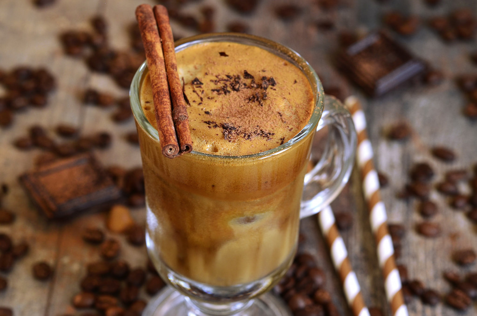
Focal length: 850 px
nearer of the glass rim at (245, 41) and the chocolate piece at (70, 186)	glass rim
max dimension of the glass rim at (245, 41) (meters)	0.07
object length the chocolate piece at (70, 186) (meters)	0.05
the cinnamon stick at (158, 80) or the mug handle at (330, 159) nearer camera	cinnamon stick
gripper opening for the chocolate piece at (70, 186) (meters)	0.03
